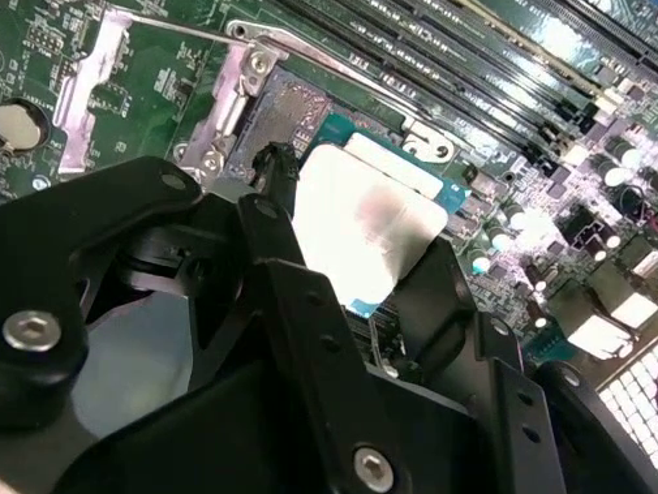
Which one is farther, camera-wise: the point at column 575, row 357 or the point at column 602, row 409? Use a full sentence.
Of the point at column 575, row 357 and the point at column 602, row 409, the more remote from the camera is the point at column 575, row 357.

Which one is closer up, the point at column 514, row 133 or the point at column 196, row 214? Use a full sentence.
In the depth comparison of the point at column 514, row 133 and the point at column 196, row 214, the closer one is the point at column 196, row 214.

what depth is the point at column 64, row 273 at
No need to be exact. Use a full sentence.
The estimated depth of the point at column 64, row 273 from the camera is 7 centimetres.

